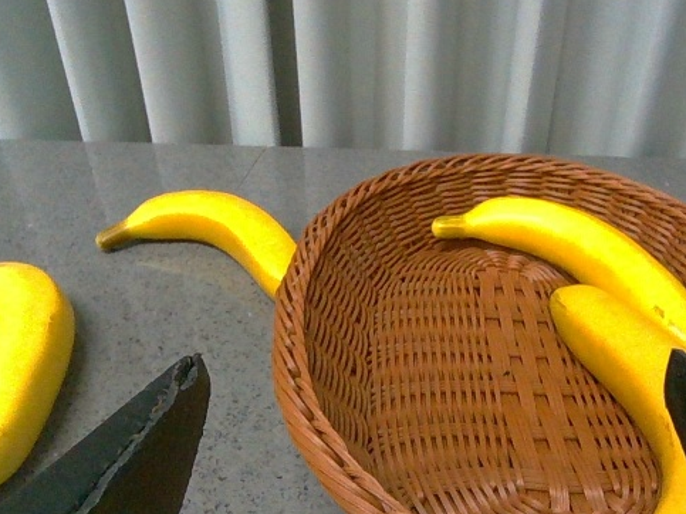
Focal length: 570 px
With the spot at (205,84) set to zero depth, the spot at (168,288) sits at -255 mm.
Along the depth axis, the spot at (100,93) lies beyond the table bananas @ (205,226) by 213 mm.
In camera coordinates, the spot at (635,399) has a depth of 252 mm.
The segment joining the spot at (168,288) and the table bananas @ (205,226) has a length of 56 mm.
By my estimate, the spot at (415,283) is 377 mm from the camera.
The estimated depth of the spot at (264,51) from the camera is 589 mm.
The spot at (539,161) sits 407 mm from the camera.
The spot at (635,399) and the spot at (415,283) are 159 mm apart.
